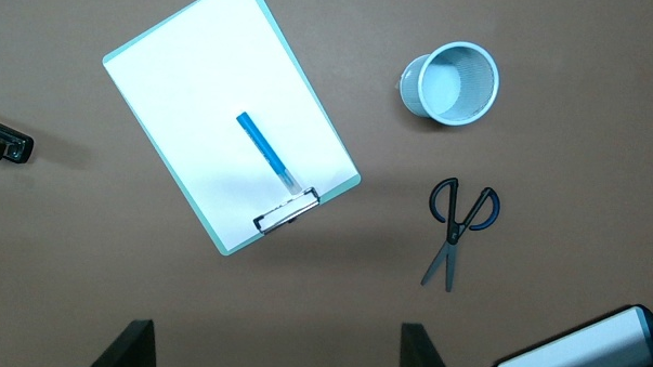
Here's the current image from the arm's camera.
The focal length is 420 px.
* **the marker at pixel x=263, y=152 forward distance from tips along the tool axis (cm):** 39.8
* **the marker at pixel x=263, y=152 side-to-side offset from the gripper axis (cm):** left by 4.5
